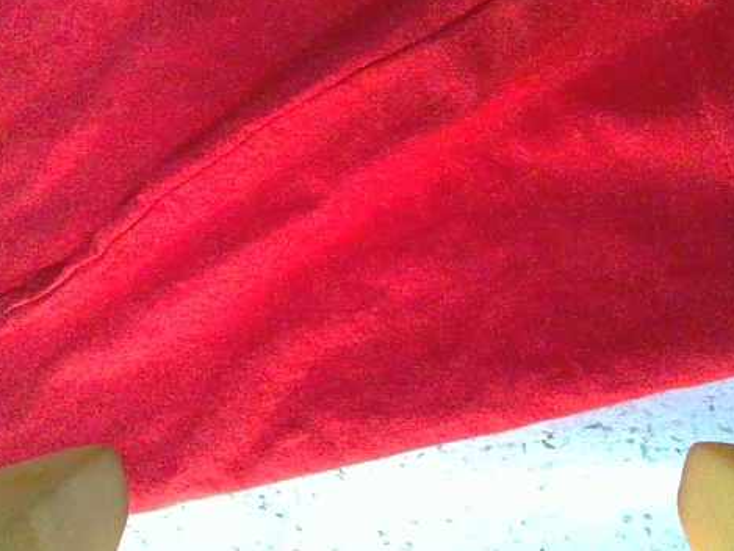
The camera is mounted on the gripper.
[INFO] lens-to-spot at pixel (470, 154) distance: 13.8 cm
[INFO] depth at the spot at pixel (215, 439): 20.0 cm
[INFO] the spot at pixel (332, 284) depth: 16.5 cm
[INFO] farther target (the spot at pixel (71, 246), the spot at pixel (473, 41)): the spot at pixel (71, 246)
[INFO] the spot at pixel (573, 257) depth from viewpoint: 13.5 cm
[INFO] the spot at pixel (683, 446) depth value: 13.8 cm
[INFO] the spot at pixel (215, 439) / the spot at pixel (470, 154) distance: 12.4 cm
